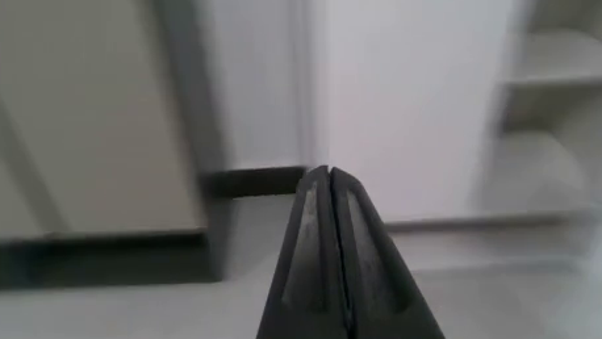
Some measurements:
At what distance from the camera does pixel <74, 208> appear? Tell me briefly.
=> Roughly 61.0 centimetres.
In terms of depth, which comes first from the camera: pixel <324, 11> or pixel <267, 61>? Tell me briefly.
=> Going with pixel <324, 11>.
Which is farther out, pixel <335, 63> or pixel <577, 150>? Tell me briefly.
=> Looks like pixel <577, 150>.
Pixel <74, 208> to pixel <335, 63>, how far? Tell me briefly.
=> Somewhere around 41.9 centimetres.
